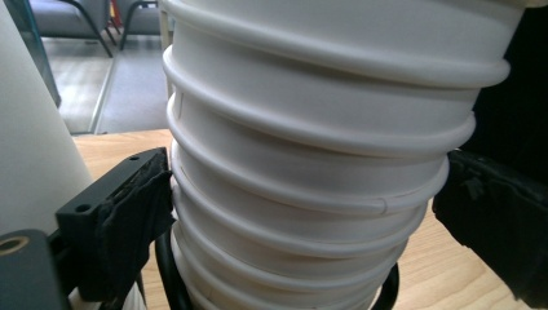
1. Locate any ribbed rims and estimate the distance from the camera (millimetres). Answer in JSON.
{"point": [310, 168], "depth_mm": 51}
